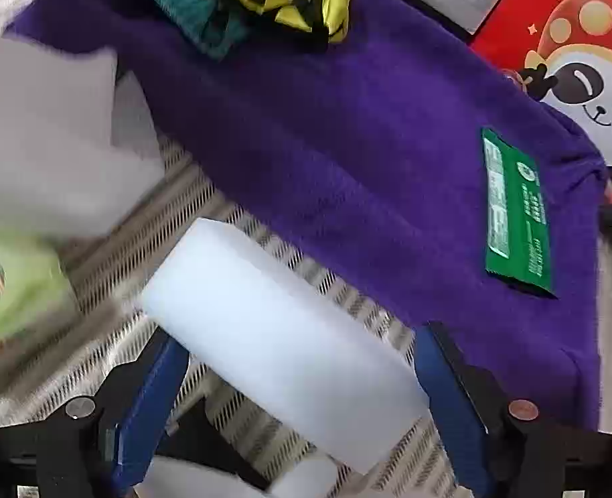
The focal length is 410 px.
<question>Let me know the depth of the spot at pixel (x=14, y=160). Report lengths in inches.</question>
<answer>4.0 inches</answer>
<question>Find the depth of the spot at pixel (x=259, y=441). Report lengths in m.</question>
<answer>0.134 metres</answer>
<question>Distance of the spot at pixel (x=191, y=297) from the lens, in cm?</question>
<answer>9.9 centimetres</answer>
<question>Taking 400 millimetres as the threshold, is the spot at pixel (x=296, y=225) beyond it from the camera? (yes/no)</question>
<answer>No</answer>
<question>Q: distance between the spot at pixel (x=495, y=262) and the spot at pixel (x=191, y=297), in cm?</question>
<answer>16.6 centimetres</answer>
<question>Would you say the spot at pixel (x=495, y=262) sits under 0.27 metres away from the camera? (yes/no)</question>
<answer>Yes</answer>
